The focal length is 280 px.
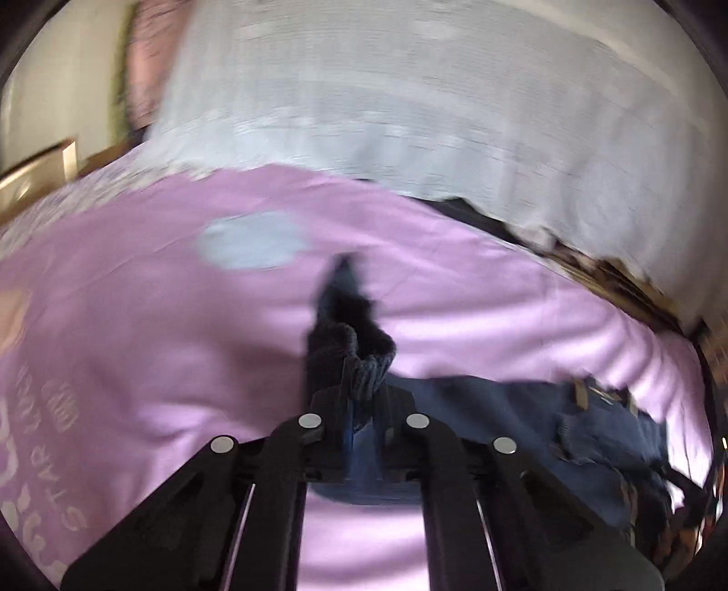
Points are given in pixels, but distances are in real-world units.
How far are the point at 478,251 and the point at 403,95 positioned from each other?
387mm

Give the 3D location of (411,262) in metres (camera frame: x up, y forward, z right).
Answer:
(0.052, 0.402, 0.071)

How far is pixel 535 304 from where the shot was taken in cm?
40.5

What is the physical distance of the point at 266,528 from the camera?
0.04 meters

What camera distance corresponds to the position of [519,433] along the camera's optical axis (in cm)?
21.0

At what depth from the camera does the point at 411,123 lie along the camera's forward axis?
0.54 meters

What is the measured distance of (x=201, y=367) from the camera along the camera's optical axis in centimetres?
19.5

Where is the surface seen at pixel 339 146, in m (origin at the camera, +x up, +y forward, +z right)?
(0.365, 0.601, -0.055)

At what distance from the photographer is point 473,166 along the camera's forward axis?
0.56m

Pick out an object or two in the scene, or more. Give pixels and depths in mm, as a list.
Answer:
- sheet [159, 318]: 217 mm
- cardigan [568, 423]: 222 mm

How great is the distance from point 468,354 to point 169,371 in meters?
0.29

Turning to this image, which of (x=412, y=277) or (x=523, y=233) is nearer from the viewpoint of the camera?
(x=412, y=277)

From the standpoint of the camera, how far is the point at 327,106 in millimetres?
544

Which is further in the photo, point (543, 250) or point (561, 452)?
point (543, 250)

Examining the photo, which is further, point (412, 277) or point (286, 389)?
point (412, 277)

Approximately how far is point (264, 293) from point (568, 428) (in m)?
0.36

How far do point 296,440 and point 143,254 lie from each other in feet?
1.15

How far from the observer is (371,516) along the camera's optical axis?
0.463 feet
